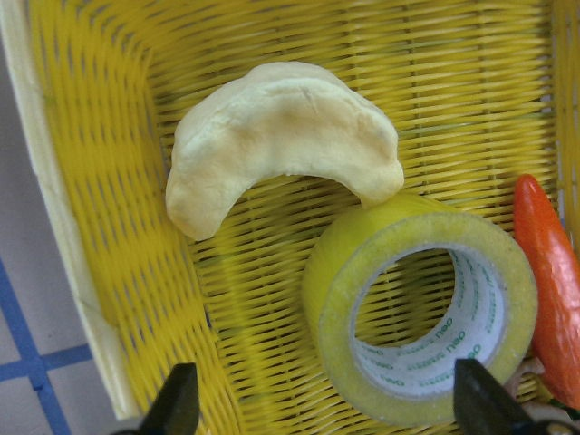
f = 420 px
Q: please estimate depth for the surface at column 232, row 33
A: Approximately 0.208m
Q: Tell me the distance between the camera and the surface at column 317, row 216.
A: Approximately 0.237m
Q: what is distance of the surface at column 288, row 312 to the camera
A: Approximately 0.244m
Q: Could you check if the surface at column 534, row 239 is closer to the camera than 0.5m?
A: Yes
Q: The surface at column 232, row 33 to the surface at column 288, row 312, how far?
A: Approximately 0.152m
Q: I'd like the distance from the camera to the surface at column 432, row 230.
A: Approximately 0.190m
Q: What is the true 3D distance from the surface at column 534, row 239 to the surface at column 432, row 230?
A: Approximately 0.085m
Q: Camera-to-surface at column 125, row 180 range?
A: Approximately 0.191m
